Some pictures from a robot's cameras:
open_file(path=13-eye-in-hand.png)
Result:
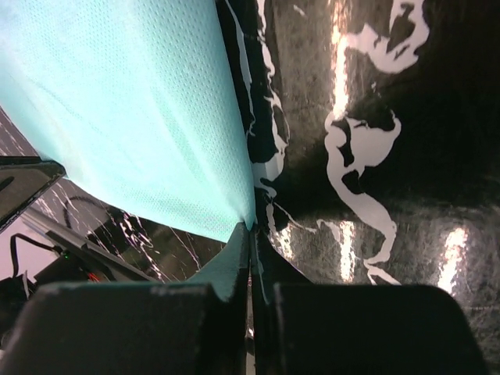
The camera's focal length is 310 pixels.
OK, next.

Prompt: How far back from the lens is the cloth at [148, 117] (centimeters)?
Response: 13

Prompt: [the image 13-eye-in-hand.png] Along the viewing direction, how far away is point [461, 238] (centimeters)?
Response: 10

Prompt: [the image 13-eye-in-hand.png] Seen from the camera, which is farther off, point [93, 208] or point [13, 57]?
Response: point [93, 208]

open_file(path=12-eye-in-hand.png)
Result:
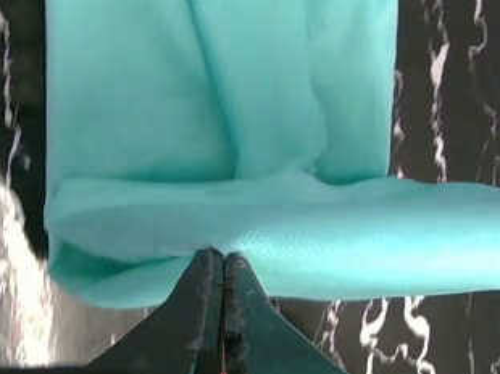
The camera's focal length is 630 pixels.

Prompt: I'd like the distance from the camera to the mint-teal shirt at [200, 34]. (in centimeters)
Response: 32

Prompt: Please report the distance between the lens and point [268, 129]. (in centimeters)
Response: 34

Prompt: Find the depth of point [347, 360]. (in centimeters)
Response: 42

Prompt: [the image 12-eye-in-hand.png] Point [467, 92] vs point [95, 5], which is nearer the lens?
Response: point [95, 5]

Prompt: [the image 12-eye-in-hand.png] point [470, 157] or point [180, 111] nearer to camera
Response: point [180, 111]

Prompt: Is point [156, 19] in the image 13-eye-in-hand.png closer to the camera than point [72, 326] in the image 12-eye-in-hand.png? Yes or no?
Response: Yes.

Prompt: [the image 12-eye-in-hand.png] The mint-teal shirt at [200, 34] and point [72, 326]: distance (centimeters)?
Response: 16

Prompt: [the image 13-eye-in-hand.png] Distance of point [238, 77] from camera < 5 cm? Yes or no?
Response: No.

